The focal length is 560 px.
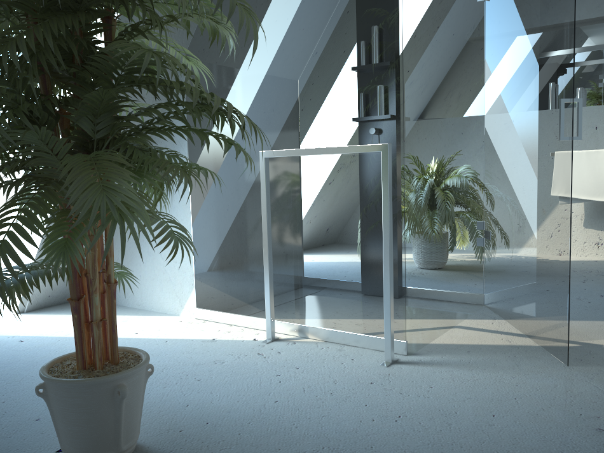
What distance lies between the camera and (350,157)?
2.38 metres

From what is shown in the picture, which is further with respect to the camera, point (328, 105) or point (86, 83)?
point (328, 105)

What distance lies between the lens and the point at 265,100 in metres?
2.61

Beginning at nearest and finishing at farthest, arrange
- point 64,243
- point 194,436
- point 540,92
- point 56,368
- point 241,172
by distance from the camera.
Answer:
1. point 64,243
2. point 56,368
3. point 194,436
4. point 540,92
5. point 241,172

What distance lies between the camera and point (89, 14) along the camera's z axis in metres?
1.36

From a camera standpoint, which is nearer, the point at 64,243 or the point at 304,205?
the point at 64,243

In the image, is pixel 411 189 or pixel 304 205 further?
pixel 411 189

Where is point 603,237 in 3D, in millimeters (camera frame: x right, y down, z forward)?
(2447, 88, 4560)

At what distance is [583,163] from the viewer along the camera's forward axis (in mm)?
4411

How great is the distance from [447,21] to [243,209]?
1540 mm

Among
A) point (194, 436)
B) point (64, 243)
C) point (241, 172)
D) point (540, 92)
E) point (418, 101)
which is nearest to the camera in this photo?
point (64, 243)

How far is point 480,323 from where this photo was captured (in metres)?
2.75

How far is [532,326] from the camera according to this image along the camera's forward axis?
2453mm

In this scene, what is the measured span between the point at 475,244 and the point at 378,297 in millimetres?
1015

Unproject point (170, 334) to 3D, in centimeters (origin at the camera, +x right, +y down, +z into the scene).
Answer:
(-64, 52, 273)

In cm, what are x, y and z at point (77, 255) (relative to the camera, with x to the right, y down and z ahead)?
(-52, 7, 130)

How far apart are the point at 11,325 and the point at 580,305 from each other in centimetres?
305

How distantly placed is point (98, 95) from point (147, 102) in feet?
5.44

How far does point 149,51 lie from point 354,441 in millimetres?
1153

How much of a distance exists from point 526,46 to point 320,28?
0.90 meters

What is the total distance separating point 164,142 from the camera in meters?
3.03

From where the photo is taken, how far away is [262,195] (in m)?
2.51

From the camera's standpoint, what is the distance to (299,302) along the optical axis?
2609 mm
